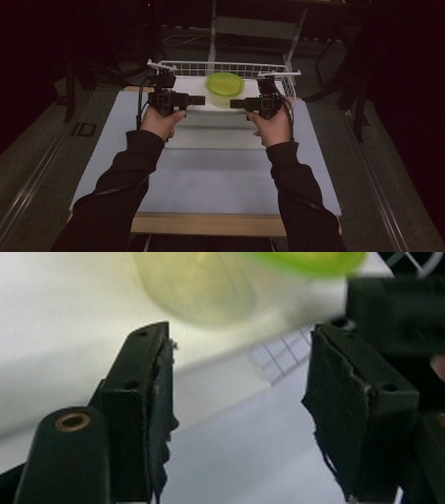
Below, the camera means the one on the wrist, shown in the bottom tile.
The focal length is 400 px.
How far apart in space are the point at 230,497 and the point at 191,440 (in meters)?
0.064

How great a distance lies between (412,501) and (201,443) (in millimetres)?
329

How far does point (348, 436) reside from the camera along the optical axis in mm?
83

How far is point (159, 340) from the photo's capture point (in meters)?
0.094

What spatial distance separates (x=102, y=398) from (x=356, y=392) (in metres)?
0.049

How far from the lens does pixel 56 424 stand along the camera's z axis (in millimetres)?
70

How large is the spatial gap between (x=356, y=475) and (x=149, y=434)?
0.041 meters

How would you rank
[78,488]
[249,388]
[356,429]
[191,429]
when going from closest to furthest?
[78,488] < [356,429] < [191,429] < [249,388]

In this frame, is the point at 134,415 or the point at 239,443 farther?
the point at 239,443

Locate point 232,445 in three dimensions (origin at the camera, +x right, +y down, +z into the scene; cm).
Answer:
(1.0, 6.9, 41.6)

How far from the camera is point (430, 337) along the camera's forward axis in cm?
15.9

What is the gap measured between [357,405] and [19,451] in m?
0.280

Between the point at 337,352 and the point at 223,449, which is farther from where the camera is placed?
the point at 223,449

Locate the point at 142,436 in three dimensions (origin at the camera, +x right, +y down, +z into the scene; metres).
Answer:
(-0.015, 0.011, 0.076)

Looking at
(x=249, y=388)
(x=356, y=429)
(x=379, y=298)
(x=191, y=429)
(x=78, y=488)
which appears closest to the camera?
(x=78, y=488)

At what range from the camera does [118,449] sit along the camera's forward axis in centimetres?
7.6

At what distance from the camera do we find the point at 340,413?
0.285 feet

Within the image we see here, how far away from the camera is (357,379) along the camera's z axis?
0.080m

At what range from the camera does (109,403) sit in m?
0.074

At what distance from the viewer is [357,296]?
16.5cm

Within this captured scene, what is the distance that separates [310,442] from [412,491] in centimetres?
40.9

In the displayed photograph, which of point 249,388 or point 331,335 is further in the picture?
point 249,388

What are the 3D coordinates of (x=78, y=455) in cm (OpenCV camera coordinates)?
(-2.3, 1.2, 6.2)
